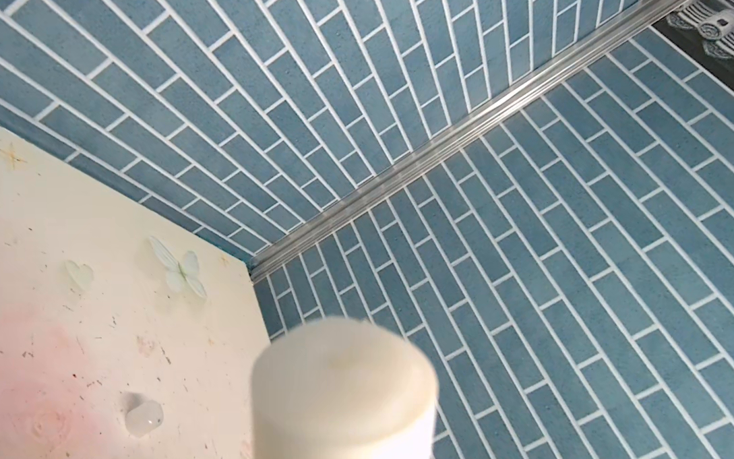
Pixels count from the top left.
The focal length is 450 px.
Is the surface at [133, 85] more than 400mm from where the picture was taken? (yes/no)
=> Yes.
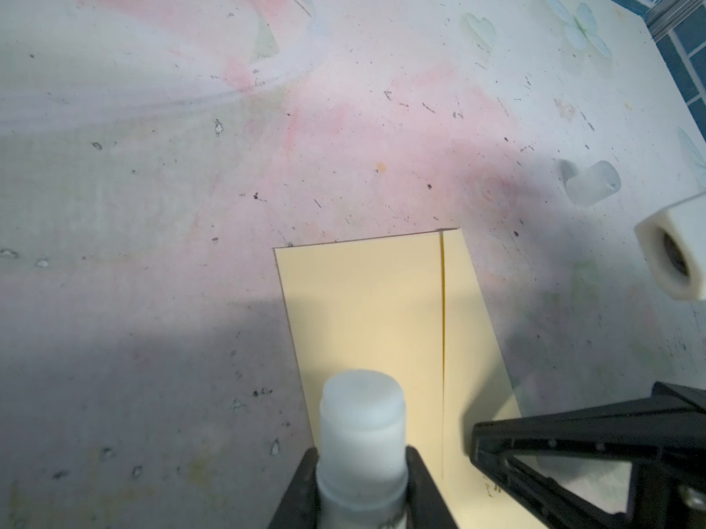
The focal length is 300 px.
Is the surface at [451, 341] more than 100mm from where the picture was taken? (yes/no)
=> Yes.
